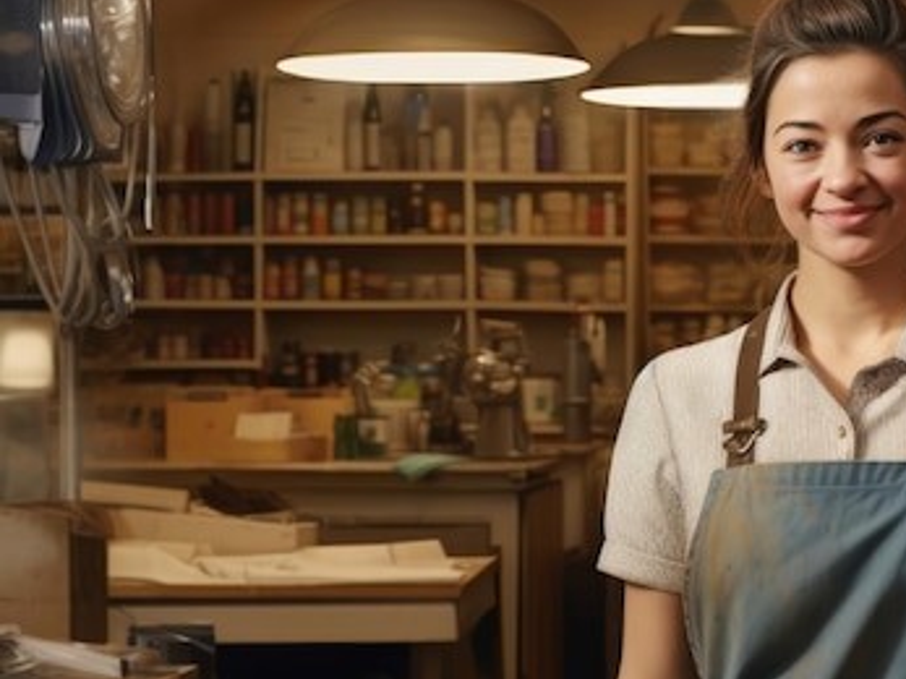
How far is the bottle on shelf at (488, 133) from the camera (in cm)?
1082.8
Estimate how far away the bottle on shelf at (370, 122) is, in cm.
1078.9
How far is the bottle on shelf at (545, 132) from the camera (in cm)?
1080.1
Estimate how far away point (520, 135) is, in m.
10.812
